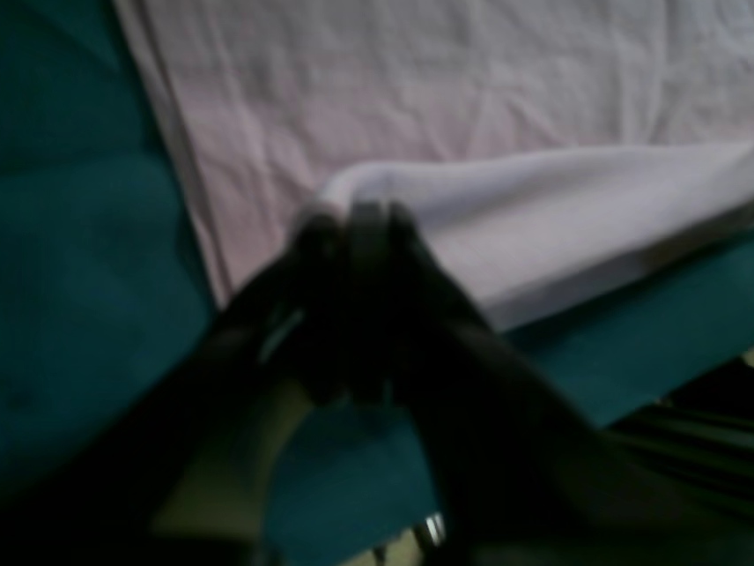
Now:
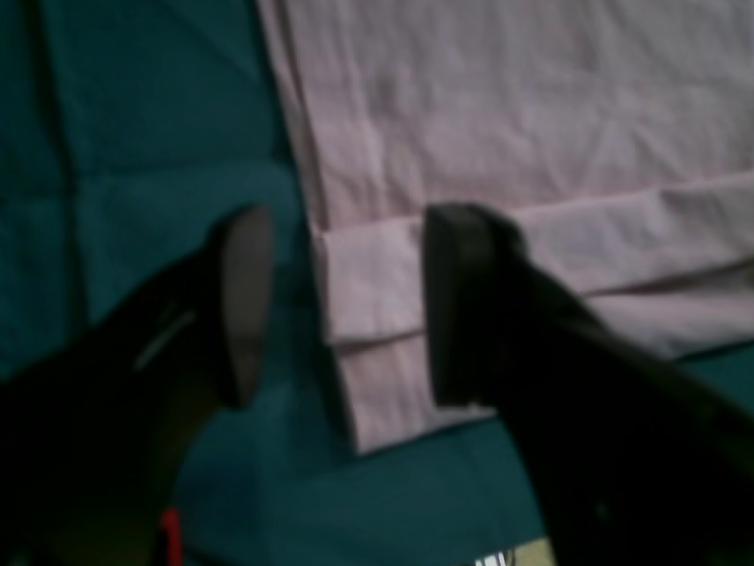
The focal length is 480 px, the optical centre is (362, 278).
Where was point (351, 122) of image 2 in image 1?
[225, 107]
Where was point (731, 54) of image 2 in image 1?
[592, 23]
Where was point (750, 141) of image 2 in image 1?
[616, 103]
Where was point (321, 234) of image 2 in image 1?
[206, 227]
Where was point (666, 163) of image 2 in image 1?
[542, 129]
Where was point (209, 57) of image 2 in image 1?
[59, 47]
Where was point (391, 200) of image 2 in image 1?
[277, 185]
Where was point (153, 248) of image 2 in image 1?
[14, 258]
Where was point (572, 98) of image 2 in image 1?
[449, 71]
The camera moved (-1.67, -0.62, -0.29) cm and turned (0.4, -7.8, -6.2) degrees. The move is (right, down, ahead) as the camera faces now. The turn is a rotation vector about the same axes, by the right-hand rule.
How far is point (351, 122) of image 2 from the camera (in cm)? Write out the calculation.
Match in image 1: (225, 107)
Lens distortion: small
Without the rotation = (225, 107) rotated by (-0.4, 7.8, 6.2) degrees = (312, 105)
Disparity in x = 312 − 351 = -39 px
Pixels from centre = 312 − 362 = -50 px
Depth = (focal length × move right − pixels from centre × move ahead) / disparity = (480 × (-1.67) − (-50) × (-0.29)) / (-39) = (-801.6 − 14.5) / (-39) = -816.1 / (-39) = 20.9 cm
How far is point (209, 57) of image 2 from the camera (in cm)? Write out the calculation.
Match in image 1: (59, 47)
Lens distortion: small
Without the rotation = (59, 47) rotated by (-0.4, 7.8, 6.2) degrees = (168, 41)
Disparity in x = 168 − 209 = -41 px
Pixels from centre = 168 − 362 = -194 px
Depth = (focal length × move right − pixels from centre × move ahead) / disparity = (480 × (-1.67) − (-194) × (-0.29)) / (-41) = (-801.6 − 56.26) / (-41) = -857.86 / (-41) = 20.9 cm
